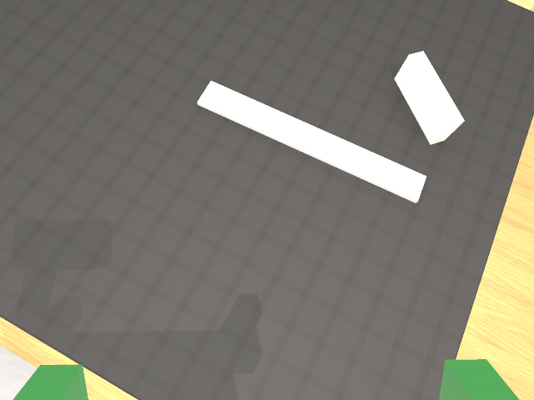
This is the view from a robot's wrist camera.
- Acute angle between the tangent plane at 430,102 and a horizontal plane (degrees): 89
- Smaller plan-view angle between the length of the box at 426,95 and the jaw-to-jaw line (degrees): 71
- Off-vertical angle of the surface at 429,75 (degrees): 90
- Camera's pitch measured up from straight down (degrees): 20
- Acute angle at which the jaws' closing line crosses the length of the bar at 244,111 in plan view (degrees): 26
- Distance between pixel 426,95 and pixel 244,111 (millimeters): 183
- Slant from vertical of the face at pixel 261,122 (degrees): 90
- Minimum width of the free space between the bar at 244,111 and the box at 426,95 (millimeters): 39
